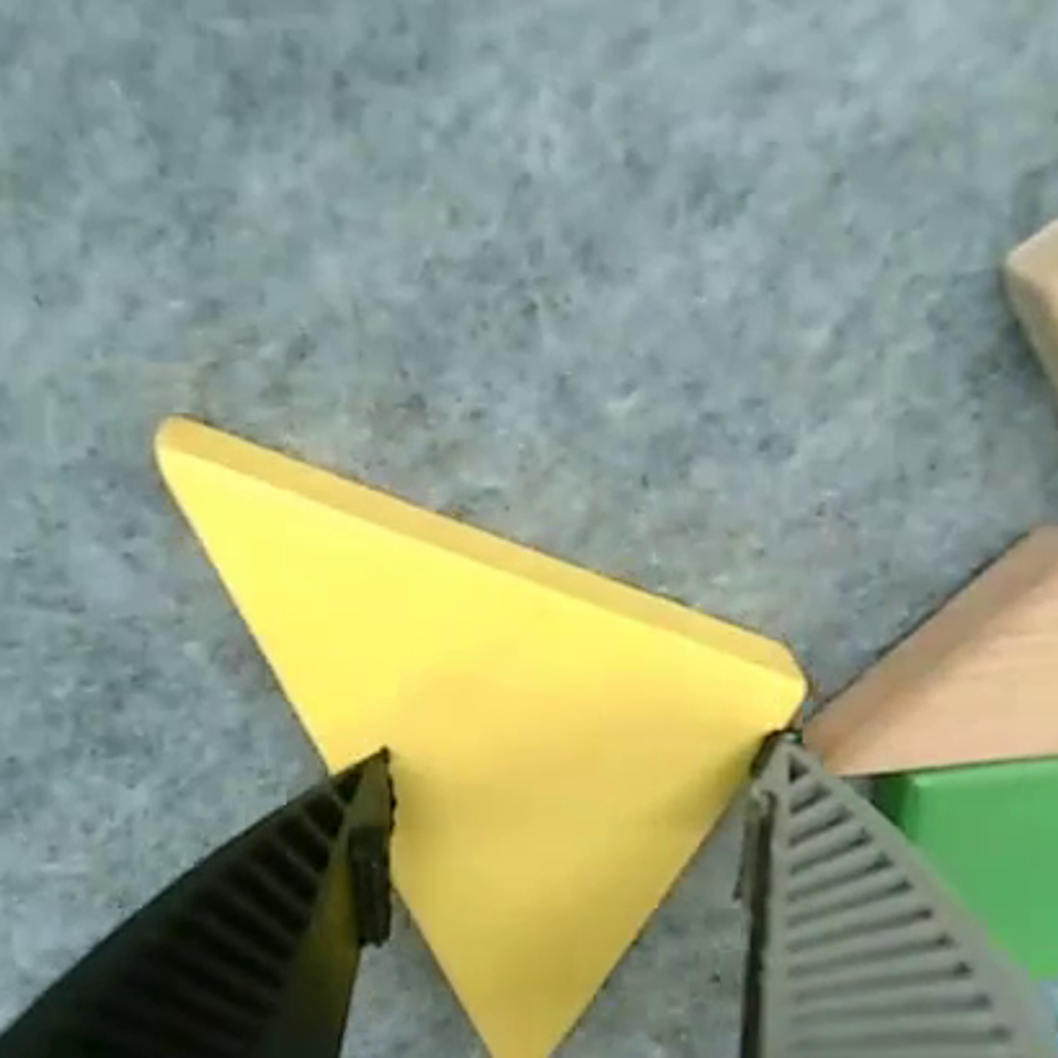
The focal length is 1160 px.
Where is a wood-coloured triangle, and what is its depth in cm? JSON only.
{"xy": [1038, 664], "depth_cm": 11.7}
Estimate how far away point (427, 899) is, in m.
0.136
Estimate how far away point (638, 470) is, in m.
0.113
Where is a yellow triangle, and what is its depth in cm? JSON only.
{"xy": [568, 721], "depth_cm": 12.1}
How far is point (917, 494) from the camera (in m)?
0.117
